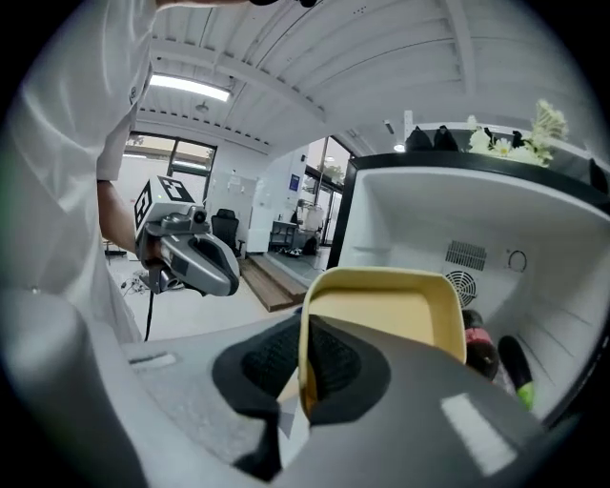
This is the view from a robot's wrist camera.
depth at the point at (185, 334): 1020 mm
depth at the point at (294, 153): 3680 mm
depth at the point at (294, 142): 2537 mm
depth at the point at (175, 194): 158 mm
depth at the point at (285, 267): 2716 mm
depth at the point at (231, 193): 2626 mm
